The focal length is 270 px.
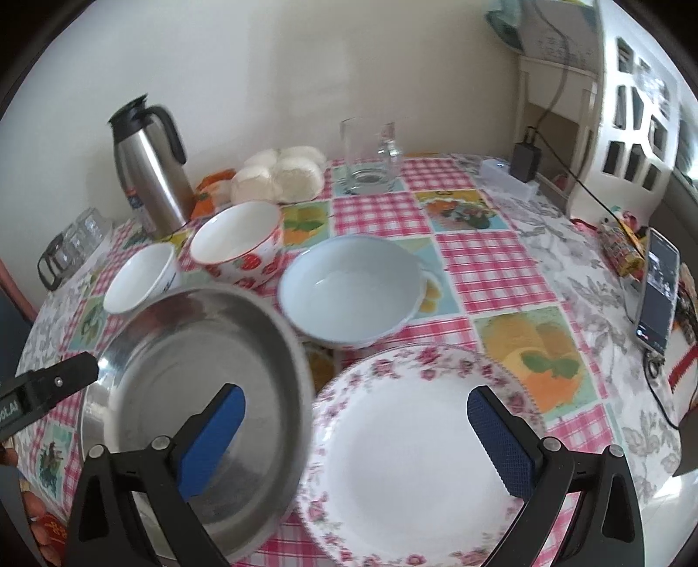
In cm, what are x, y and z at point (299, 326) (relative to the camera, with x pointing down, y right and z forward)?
(1.3, -3.8, 18.7)

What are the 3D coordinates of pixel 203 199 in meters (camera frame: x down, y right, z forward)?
(-0.184, -0.257, 0.380)

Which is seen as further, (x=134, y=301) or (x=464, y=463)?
(x=134, y=301)

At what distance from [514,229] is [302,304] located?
305 mm

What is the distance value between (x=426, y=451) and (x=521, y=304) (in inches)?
7.03

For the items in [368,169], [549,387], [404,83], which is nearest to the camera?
[549,387]

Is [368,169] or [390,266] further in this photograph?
[368,169]

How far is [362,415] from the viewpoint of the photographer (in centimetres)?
19.0

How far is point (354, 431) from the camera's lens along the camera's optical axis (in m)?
0.183

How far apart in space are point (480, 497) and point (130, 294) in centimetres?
43.9

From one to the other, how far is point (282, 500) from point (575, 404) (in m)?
0.248

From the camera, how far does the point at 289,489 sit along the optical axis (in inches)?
4.58

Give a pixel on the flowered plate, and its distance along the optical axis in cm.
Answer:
[419,454], 17.1 cm

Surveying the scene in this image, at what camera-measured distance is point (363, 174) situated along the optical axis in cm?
38.3

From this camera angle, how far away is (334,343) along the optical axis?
17.9 centimetres

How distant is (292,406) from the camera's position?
6.40 inches

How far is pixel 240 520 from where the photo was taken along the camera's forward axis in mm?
122

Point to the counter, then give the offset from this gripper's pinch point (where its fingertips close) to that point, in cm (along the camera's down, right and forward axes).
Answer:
(493,257), offset (-9.6, 16.7, 15.8)

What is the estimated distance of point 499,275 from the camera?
0.271 m
